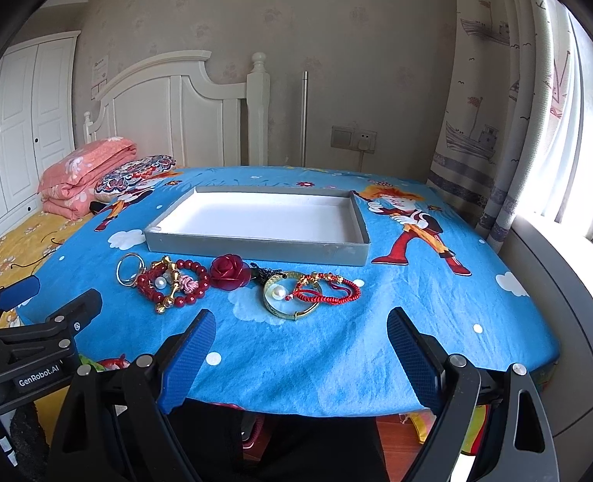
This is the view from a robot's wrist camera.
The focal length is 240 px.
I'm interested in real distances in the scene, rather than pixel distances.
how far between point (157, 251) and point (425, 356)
Just about 13 in.
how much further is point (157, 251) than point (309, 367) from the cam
My estimate is 5 in.
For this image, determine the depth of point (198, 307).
9 in, roughly.
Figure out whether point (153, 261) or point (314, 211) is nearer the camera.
Should be point (153, 261).
